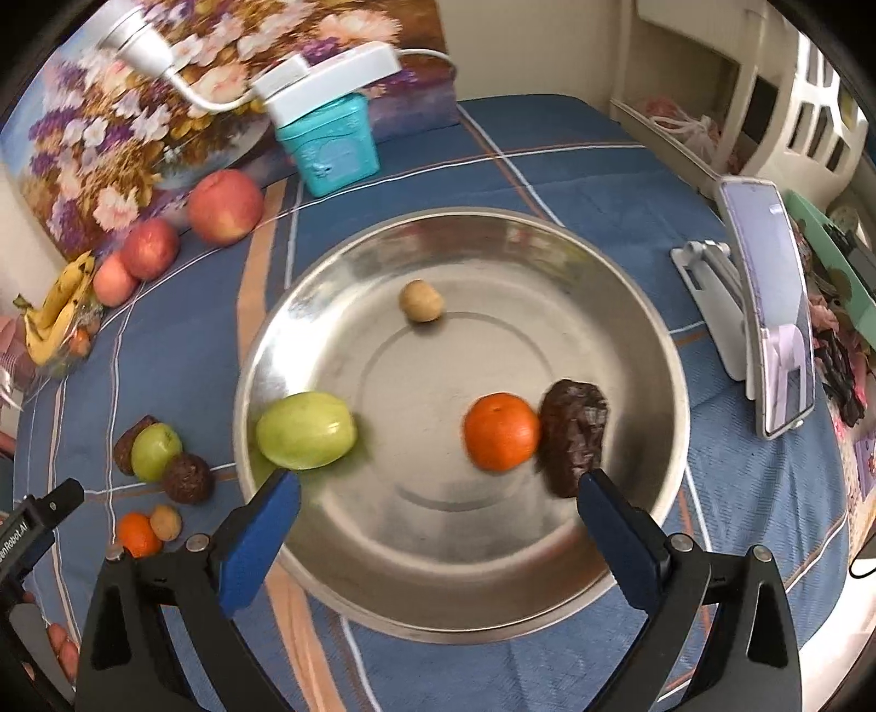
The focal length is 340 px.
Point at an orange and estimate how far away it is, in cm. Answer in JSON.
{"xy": [501, 431], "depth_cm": 13.7}
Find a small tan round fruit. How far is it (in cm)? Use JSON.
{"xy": [420, 300], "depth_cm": 18.1}
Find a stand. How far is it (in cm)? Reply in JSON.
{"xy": [721, 315], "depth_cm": 16.5}
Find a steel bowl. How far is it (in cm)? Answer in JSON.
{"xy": [646, 340], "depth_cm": 14.6}
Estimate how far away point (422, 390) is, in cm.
18.0
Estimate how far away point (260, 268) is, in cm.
22.9
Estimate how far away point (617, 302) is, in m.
0.158
